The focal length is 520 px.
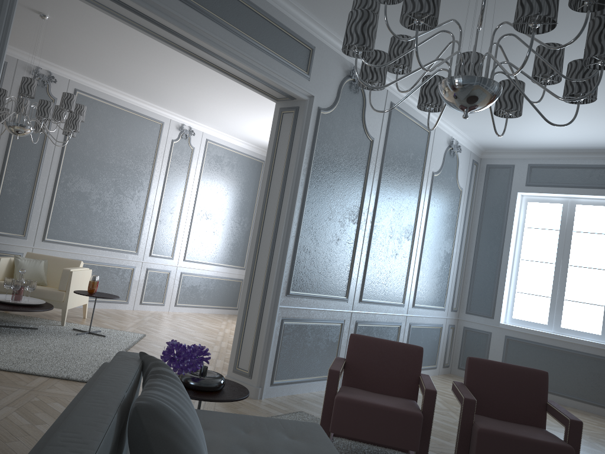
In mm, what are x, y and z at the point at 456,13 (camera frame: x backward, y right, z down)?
(-3383, 994, -1317)

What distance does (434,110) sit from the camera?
245 centimetres

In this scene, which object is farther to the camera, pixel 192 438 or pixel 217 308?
pixel 217 308

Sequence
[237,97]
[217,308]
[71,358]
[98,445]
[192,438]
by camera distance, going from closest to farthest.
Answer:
[98,445] < [192,438] < [71,358] < [237,97] < [217,308]

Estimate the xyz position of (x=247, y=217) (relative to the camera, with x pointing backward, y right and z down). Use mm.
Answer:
(-8562, -903, -10)

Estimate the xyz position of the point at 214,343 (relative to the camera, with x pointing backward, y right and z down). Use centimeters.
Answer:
(-558, -94, 134)

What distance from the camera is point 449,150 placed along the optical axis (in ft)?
19.1

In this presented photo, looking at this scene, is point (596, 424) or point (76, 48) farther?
point (76, 48)

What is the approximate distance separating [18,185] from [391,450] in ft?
16.1

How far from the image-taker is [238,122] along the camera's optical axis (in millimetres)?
7135

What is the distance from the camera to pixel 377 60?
2.20 m

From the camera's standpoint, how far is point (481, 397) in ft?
9.75

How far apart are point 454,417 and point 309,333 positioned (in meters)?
1.34

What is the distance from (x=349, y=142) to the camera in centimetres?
432

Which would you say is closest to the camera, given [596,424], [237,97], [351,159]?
[351,159]

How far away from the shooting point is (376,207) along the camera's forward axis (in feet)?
15.4

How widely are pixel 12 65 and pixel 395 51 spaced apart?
4.97 metres

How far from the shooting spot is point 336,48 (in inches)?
160

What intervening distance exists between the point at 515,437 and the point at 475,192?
4364mm

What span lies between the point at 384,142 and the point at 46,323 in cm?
366

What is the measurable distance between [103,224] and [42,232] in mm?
749

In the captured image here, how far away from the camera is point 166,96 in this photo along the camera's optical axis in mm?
6489

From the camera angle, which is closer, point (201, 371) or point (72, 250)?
point (201, 371)
